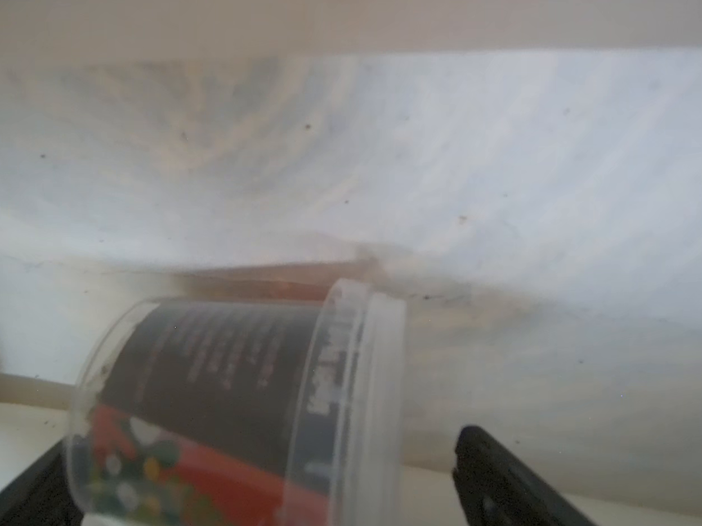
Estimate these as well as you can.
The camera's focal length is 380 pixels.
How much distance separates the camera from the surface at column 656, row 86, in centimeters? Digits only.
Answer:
8
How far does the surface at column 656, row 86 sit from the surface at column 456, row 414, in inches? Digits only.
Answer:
4
